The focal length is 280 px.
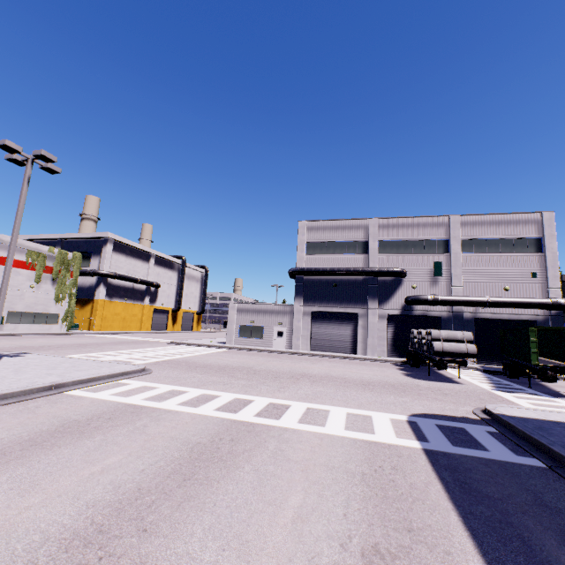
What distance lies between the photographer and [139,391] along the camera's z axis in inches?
434

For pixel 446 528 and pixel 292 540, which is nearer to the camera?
pixel 292 540

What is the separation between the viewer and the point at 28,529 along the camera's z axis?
376cm

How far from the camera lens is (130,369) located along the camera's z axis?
548 inches

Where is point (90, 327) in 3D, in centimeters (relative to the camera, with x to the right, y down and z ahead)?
(-2972, 690, 4372)

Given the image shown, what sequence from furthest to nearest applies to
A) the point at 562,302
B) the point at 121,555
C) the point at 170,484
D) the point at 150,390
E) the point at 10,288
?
1. the point at 10,288
2. the point at 562,302
3. the point at 150,390
4. the point at 170,484
5. the point at 121,555

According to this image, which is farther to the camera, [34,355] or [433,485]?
[34,355]

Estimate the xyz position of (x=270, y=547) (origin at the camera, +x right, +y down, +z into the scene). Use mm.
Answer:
(-155, 3461, 3686)

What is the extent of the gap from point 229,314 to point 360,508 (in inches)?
1188

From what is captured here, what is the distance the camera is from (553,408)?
484 inches

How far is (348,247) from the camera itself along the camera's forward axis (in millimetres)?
31844

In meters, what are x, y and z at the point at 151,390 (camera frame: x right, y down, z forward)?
(-5.22, 4.31, 11.26)

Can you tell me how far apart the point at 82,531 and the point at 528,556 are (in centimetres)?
599

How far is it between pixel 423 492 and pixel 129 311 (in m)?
54.5

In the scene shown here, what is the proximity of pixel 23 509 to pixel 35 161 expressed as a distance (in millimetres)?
15592

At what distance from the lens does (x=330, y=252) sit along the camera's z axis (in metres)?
32.2

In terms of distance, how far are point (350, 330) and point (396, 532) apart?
2707 cm

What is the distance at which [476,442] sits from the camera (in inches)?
306

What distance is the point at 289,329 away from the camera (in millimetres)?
31906

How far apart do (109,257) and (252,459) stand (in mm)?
48929

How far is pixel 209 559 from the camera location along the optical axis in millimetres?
3451

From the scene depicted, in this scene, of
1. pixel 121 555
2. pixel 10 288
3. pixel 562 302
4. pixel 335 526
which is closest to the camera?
pixel 121 555

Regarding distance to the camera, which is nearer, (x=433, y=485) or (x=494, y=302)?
(x=433, y=485)
